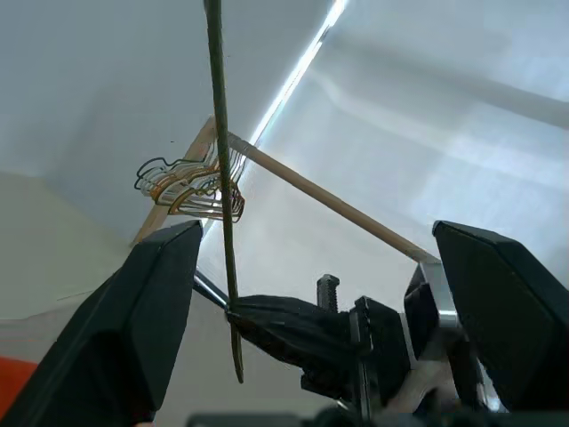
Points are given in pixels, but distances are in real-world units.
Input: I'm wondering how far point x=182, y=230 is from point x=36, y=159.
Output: 78.2 centimeters
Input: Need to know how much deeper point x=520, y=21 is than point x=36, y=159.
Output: 41.8 centimeters
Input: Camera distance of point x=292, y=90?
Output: 137.6 centimeters
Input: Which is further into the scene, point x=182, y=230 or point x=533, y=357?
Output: point x=182, y=230
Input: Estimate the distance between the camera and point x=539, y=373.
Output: 6.4 centimeters
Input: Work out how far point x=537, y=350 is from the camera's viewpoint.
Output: 6.4 centimeters
